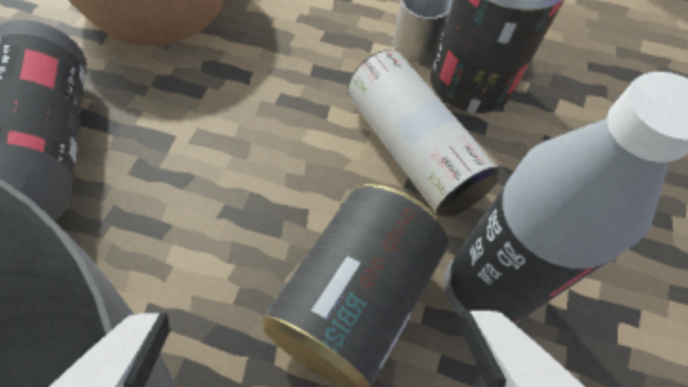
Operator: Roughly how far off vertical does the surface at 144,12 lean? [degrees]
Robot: ~11 degrees
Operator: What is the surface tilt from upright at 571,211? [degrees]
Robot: ~25 degrees
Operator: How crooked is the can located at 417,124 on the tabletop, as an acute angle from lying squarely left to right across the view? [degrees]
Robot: ~60 degrees
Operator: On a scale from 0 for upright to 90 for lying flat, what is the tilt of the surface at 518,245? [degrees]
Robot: ~0 degrees
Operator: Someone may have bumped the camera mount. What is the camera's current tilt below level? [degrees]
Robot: ~59 degrees
